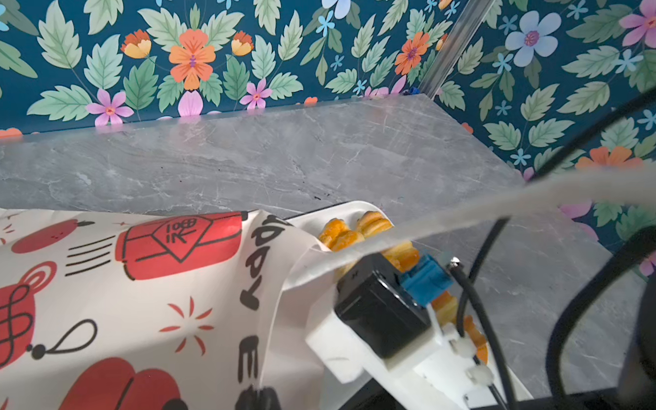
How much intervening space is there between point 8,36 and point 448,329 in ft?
1.61

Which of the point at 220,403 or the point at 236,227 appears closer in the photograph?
the point at 220,403

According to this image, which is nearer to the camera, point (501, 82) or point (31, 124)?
point (31, 124)

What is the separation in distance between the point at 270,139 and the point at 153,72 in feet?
0.64

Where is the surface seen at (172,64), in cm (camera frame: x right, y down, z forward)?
(-22.8, -19.1, 45.4)

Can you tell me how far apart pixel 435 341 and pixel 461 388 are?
0.131ft

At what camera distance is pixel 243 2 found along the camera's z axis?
0.47 meters

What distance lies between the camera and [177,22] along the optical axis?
0.42 metres

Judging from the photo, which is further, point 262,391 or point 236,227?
point 236,227

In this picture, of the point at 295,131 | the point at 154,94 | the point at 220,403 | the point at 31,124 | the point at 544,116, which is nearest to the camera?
the point at 220,403

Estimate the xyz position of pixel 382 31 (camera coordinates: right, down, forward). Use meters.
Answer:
(0.093, -0.307, 0.680)

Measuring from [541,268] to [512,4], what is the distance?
1.610 feet

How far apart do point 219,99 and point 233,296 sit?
0.47 meters

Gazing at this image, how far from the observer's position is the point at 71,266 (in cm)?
16.3

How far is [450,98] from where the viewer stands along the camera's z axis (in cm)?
87.6

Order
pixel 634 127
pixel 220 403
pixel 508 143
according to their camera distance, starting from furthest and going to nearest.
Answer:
pixel 508 143
pixel 634 127
pixel 220 403

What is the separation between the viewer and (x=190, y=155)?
443 millimetres

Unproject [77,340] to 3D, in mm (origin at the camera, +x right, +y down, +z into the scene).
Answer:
(-120, 61, 136)

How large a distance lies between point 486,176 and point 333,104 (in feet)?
1.02

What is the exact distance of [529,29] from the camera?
73.8 centimetres

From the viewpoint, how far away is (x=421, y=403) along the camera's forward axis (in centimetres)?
14.3

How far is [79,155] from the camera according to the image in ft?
1.22

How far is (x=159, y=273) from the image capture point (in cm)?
15.7
